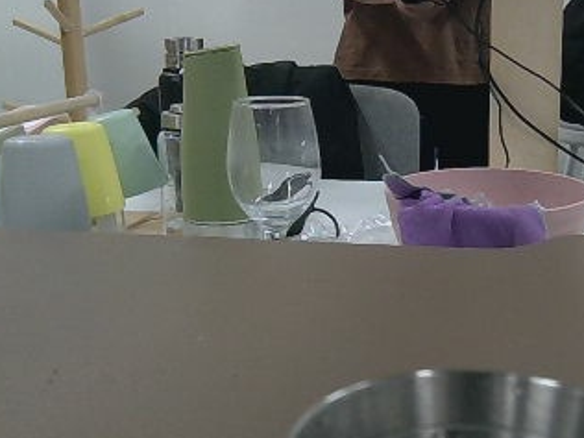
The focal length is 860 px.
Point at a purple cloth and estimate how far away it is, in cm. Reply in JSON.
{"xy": [453, 222], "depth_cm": 72.0}
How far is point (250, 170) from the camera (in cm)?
67.5
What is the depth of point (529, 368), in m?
0.41
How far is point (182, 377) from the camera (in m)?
0.40
